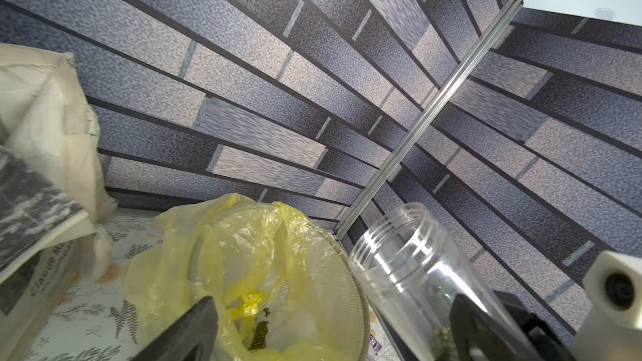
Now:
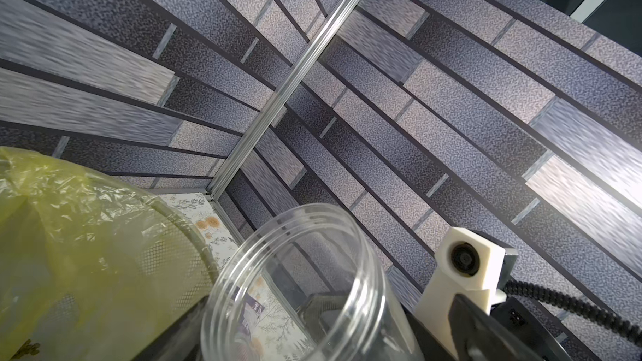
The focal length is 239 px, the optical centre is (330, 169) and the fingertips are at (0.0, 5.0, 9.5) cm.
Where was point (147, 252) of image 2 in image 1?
[323, 264]
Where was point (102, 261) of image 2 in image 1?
[304, 263]
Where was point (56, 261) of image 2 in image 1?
[286, 257]
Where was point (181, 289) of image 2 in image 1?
[340, 294]
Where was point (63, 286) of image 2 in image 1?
[286, 273]
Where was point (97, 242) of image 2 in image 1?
[303, 251]
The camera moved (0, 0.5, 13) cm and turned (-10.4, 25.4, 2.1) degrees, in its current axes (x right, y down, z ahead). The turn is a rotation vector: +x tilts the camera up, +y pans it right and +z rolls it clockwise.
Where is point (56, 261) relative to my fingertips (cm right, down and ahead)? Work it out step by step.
In image 1: (286, 257)
Lens distortion: small
Without the rotation = (286, 257) rotated by (10.4, -25.4, -2.1) degrees = (167, 226)
Parallax in x = 167 - 56 = 111 px
Pixels from centre = 167 - 330 = -163 px
Depth = (focal length × move right - pixels from centre × move ahead) / parallax = (239 × 0 - (-163) × 13) / 111 = (0 - (-2119)) / 111 = 2119 / 111 = 19.1 cm
Right of the camera ≈ -22.1 cm
Down from the camera ≈ 6.9 cm
From the fingertips = (right, down, depth) - fingertips = (-22.1, 6.9, 19.1) - (0.0, 5.0, 9.5) = (-22.1, 1.9, 9.6) cm
If I closed now, would that point be between the fingertips? no
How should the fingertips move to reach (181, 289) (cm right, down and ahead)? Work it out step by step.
In image 1: (340, 294)
Lens distortion: small
Without the rotation = (340, 294) rotated by (10.4, -25.4, -2.1) degrees = (236, 251)
Parallax in x = 236 - 181 = 55 px
Pixels from centre = 236 - 330 = -94 px
Depth = (focal length × move right - pixels from centre × move ahead) / parallax = (239 × 0 - (-94) × 13) / 55 = (0 - (-1222)) / 55 = 1222 / 55 = 22.2 cm
Right of the camera ≈ -13.9 cm
Down from the camera ≈ 10.5 cm
From the fingertips = (right, down, depth) - fingertips = (-13.9, 10.5, 22.2) - (0.0, 5.0, 9.5) = (-13.9, 5.5, 12.7) cm
If I closed now, would that point be between the fingertips? no
